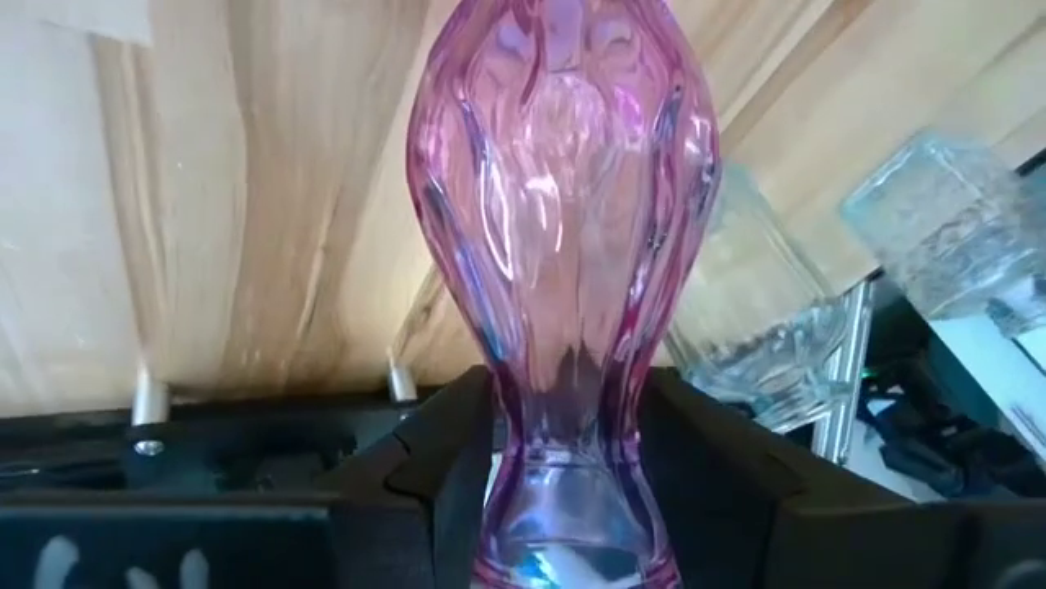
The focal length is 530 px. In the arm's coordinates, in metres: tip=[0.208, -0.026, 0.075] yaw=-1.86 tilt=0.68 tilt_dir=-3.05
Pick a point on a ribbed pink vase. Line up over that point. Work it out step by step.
Ribbed pink vase: at (564, 136)
Where the gripper would land: (575, 391)
Error right in the picture ≈ -0.001 m
Error up in the picture ≈ 0.057 m
Picture right, in the arm's axes = (cos(yaw), sin(yaw)) = (cos(-1.86), sin(-1.86)) = (-0.285, -0.958)
Picture up, in the arm's axes = (-sin(yaw), cos(yaw)) = (0.958, -0.285)
Move = error right × picture right + error up × picture up = -0.001 × (-0.285, -0.958) + 0.057 × (0.958, -0.285) = (0.055, -0.015) m
New position = tip + move = (0.208, -0.026) + (0.055, -0.015) = (0.263, -0.041) m
Distance to move = √(0.055² + (-0.015)²) = 0.057 m
Lined up already (within 0.02 m)? 0.057 ≥ 0.02, so no
